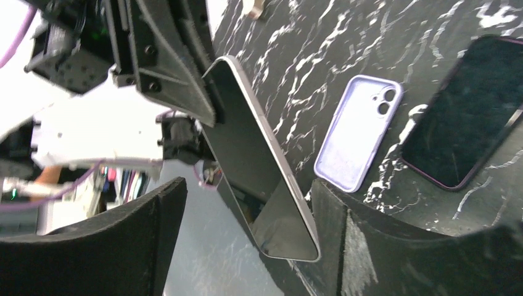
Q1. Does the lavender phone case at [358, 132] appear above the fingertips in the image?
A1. yes

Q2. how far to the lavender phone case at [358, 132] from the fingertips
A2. approx. 10.1 inches

